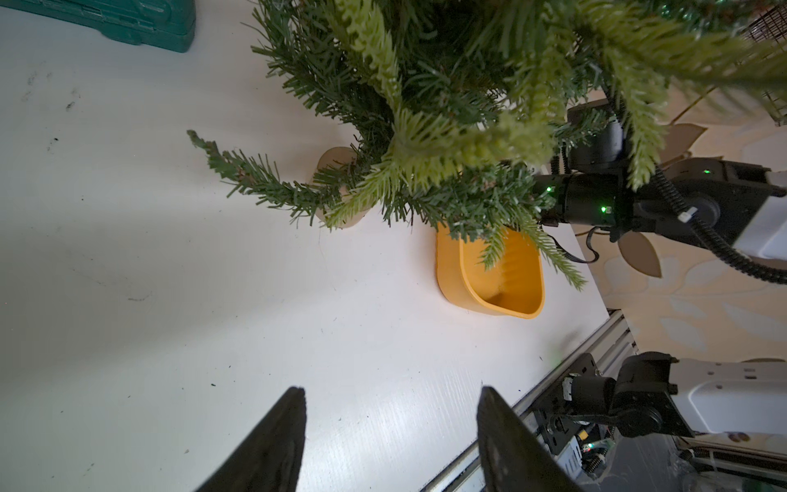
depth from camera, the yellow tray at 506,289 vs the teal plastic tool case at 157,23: farther
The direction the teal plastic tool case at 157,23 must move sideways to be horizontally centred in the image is right.
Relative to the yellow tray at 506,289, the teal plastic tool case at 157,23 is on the left in the image.
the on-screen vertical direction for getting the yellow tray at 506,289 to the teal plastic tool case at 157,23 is up
